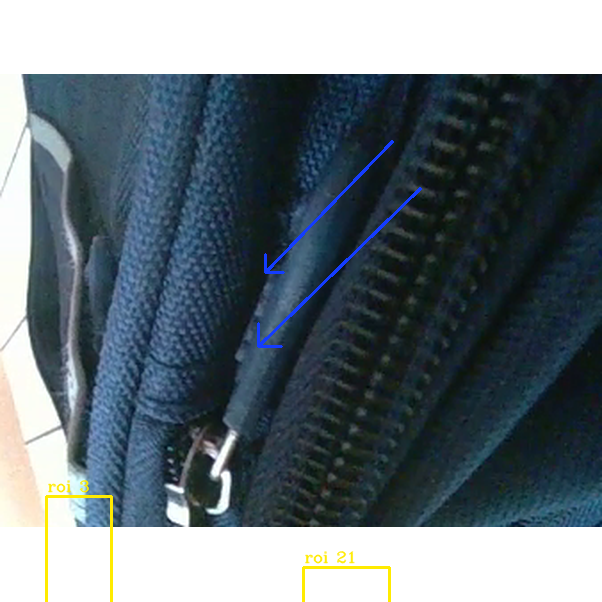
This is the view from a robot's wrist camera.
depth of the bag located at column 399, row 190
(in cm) 5.8 centimetres
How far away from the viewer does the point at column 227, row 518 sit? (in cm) 8.1 centimetres
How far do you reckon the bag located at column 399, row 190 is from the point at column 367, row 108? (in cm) 1.1 centimetres
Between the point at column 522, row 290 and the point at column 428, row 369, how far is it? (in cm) 1.1 centimetres
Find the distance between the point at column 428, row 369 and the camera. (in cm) 6.1 centimetres
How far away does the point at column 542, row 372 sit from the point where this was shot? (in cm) 6.5 centimetres
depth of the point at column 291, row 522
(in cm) 6.5 centimetres
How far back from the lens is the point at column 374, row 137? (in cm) 6.4 centimetres
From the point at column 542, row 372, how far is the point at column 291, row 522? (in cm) 2.7 centimetres
